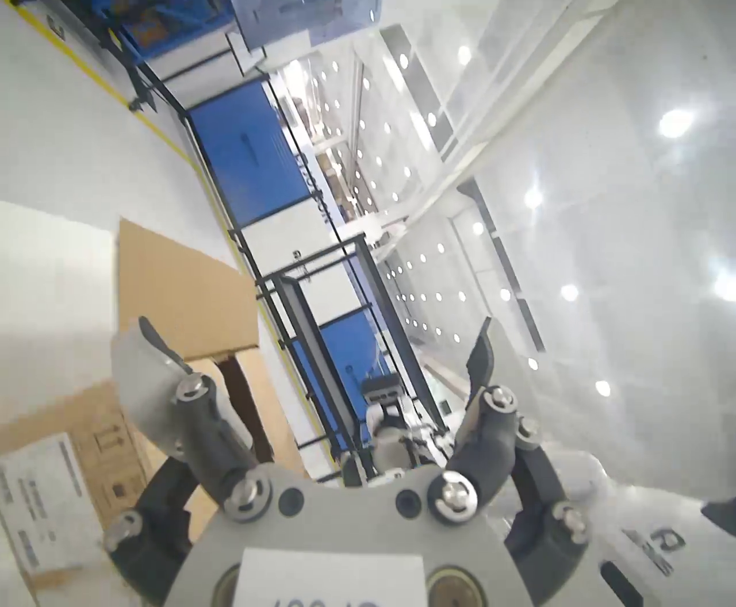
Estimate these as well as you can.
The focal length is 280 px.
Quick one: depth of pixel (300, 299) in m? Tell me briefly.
1.28 meters, roughly.
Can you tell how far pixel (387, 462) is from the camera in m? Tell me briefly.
That's 0.41 meters.
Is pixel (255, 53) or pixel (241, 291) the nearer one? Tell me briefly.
Pixel (241, 291) is in front.
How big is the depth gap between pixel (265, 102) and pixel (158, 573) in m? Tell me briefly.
2.87 meters, approximately.
